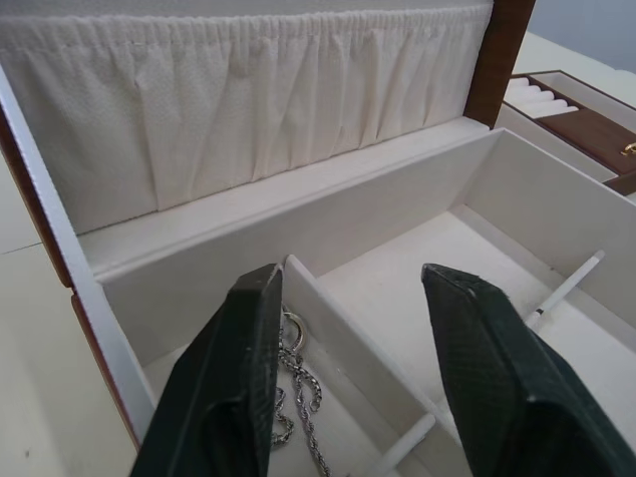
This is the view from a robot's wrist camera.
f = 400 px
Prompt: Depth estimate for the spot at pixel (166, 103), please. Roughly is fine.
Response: 12 cm

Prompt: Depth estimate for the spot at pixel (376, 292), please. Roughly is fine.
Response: 19 cm

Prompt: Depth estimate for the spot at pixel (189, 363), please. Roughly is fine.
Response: 6 cm

